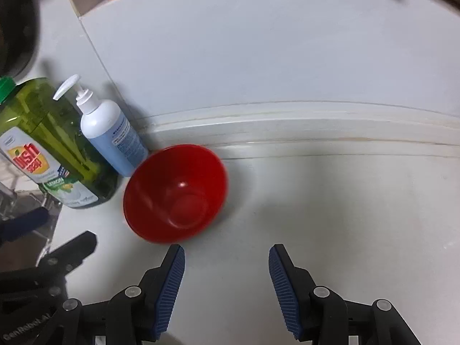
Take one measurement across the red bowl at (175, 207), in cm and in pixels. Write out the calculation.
Actual size ≈ 12.0 cm
Opposite edges: (136, 233), (215, 154)
Size in the image = sqrt((215 - 136)^2 + (233 - 154)^2) = 112 px
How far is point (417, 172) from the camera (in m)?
0.250
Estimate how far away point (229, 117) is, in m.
0.304
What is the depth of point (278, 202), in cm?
27.2
